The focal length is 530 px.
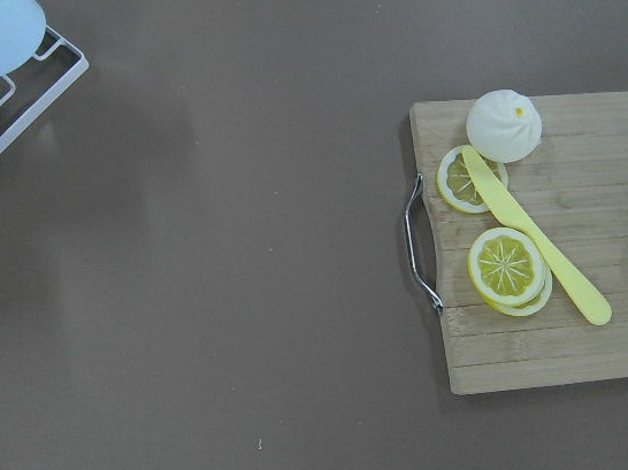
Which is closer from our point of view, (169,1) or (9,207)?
(9,207)

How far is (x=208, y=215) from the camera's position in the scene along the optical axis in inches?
16.79

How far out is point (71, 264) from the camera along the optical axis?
0.409 metres

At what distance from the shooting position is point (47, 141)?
430 millimetres

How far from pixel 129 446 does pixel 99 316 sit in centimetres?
9.6

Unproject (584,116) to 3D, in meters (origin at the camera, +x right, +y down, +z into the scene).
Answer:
(0.233, -0.102, 0.461)

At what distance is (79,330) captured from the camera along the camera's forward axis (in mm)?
397

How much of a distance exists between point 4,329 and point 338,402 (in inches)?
9.99

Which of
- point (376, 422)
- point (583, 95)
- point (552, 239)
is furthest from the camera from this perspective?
point (583, 95)

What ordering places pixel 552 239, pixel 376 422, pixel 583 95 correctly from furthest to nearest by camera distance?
pixel 583 95
pixel 552 239
pixel 376 422

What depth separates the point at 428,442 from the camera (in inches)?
15.67

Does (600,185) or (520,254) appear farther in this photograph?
(600,185)

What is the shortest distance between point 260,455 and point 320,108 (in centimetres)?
28.0

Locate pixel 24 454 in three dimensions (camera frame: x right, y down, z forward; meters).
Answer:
(-0.203, 0.154, 0.374)

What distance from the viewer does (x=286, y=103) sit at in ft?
1.494

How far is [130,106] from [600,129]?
15.71 inches

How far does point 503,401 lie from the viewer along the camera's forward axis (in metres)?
0.410

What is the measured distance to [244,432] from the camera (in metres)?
0.389

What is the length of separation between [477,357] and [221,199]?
23.2cm

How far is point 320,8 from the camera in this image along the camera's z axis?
0.480 metres

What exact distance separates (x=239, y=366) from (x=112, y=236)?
142mm

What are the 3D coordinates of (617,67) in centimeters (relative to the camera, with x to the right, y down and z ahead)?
(27.8, -15.4, 49.2)

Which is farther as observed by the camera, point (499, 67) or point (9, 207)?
point (499, 67)
